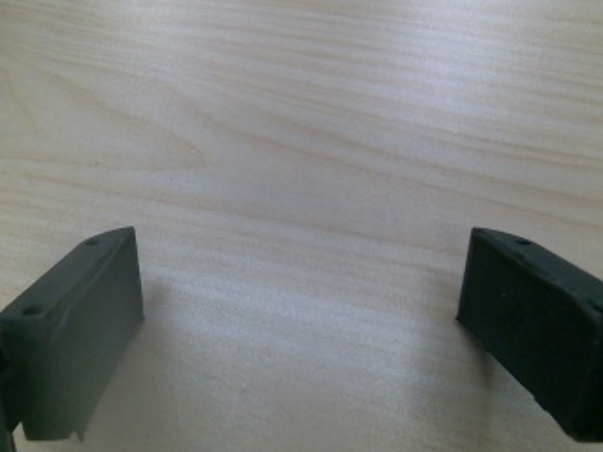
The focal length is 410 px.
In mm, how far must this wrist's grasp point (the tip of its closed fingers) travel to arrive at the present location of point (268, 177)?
32

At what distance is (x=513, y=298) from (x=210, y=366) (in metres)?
0.072

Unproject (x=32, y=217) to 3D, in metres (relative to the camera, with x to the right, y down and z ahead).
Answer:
(-0.084, -0.003, 0.121)

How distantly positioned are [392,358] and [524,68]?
0.409ft

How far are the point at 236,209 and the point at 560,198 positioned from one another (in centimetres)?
10.2

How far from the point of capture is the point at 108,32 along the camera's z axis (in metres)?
0.162

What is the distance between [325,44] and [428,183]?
0.072m

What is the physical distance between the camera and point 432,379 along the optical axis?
0.357 ft

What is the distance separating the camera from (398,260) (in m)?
0.124

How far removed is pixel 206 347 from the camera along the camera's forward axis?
107 millimetres

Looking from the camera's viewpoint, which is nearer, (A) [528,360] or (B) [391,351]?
(A) [528,360]

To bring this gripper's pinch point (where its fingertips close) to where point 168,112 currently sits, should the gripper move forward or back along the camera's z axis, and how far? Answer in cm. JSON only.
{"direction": "forward", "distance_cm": 3.2}

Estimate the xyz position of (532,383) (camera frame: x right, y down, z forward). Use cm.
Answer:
(4.3, 3.0, 8.1)

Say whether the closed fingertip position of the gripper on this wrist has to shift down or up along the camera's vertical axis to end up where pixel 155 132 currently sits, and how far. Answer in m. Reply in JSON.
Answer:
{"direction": "up", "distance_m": 0.039}

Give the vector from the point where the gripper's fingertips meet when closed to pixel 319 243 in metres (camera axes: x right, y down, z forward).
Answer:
(0.006, -0.001, 0.012)

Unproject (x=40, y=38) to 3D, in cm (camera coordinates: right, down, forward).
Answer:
(-10.8, -7.8, 15.9)

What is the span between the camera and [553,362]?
77 millimetres

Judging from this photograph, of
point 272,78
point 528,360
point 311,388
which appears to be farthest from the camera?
point 272,78

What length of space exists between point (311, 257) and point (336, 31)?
100mm

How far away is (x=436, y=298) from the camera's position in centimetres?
11.9

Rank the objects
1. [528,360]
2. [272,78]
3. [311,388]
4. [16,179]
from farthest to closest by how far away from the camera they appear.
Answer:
1. [272,78]
2. [16,179]
3. [311,388]
4. [528,360]

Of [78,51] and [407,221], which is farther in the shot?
[78,51]

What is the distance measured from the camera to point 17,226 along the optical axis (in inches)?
4.69

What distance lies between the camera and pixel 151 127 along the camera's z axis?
5.54 inches

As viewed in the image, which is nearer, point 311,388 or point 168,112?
point 311,388

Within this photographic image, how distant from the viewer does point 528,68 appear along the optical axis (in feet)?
0.537

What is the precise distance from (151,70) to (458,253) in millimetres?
128
